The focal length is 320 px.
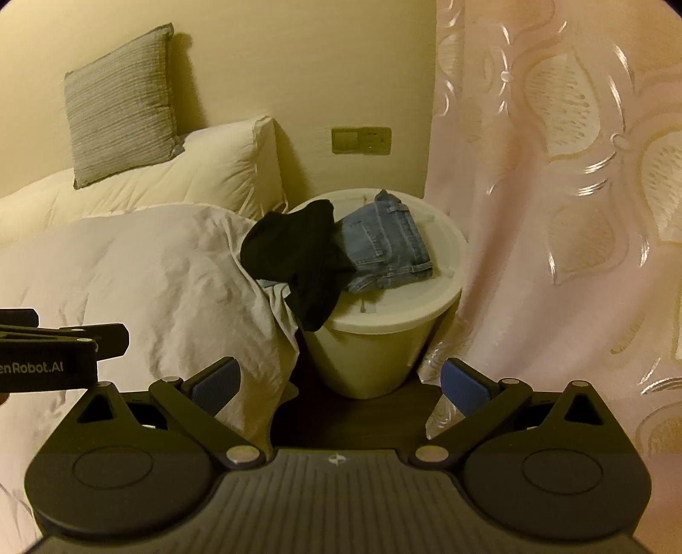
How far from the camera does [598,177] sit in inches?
9.13

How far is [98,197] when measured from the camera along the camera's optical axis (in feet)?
2.28

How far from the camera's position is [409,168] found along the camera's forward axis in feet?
2.95

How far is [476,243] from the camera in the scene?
22.53 inches

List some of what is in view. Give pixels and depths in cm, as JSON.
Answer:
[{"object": "white bin", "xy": [405, 307], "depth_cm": 61.4}, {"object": "pink patterned curtain", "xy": [554, 213], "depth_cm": 31.0}, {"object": "pale rumpled duvet", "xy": [149, 277], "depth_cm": 56.4}, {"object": "lid rest folded blue jeans", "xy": [388, 243], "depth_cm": 63.0}, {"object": "black garment", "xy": [299, 260], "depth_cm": 55.8}]

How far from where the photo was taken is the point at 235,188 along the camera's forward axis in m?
0.74

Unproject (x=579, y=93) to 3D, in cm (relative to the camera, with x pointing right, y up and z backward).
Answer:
(23.7, 19.7, -20.7)

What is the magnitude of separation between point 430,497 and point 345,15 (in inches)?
34.66

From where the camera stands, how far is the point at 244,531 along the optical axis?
3.7 centimetres

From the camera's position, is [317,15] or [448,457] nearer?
[448,457]

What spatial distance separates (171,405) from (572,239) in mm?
394

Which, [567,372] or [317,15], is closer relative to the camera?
[567,372]

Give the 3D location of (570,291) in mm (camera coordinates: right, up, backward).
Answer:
(285, 0, -327)

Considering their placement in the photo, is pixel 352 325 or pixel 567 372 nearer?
pixel 567 372

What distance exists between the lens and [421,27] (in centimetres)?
58.3

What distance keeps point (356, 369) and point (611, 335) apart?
633 mm

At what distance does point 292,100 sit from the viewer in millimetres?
744

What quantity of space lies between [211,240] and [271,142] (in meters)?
0.33
